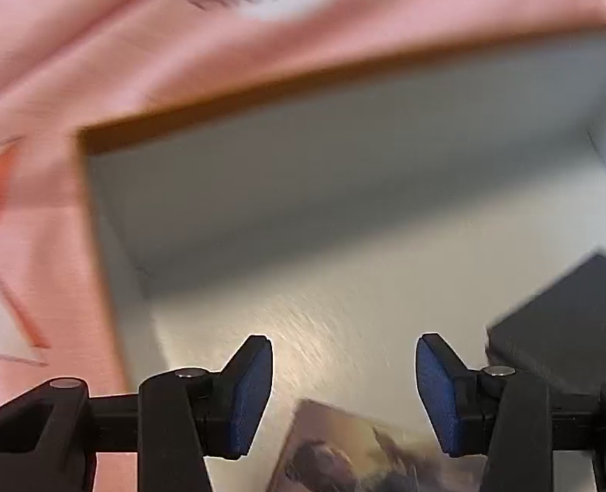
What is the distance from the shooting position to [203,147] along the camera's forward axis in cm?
22.0

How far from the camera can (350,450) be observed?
0.240m

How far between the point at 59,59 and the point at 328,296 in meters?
0.209

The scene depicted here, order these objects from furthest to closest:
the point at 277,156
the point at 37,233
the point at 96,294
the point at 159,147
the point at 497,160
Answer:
the point at 497,160 > the point at 37,233 > the point at 277,156 > the point at 159,147 > the point at 96,294

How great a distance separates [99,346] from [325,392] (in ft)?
0.363

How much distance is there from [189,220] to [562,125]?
22.5 centimetres

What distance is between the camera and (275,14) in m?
0.344

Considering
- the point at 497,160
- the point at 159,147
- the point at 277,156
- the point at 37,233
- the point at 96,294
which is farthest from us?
the point at 497,160

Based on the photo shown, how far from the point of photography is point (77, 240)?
29.0cm

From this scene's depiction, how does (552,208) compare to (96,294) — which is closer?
(96,294)

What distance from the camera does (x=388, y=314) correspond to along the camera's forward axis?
0.923ft

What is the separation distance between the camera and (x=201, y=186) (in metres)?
0.241

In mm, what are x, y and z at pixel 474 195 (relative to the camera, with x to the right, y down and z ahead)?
(97, -28, 314)

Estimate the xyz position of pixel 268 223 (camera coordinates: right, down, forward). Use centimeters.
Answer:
(-1.8, -1.2, 29.4)

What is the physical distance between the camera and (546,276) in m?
0.293

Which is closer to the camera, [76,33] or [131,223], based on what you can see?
[131,223]

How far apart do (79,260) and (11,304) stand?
0.146 feet

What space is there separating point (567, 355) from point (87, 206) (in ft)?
0.574

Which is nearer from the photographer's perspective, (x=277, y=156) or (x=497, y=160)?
(x=277, y=156)

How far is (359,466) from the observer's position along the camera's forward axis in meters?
0.235

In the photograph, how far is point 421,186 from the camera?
0.314 meters

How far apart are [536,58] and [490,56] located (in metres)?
0.031

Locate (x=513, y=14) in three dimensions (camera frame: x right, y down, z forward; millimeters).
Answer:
(144, -160, 353)
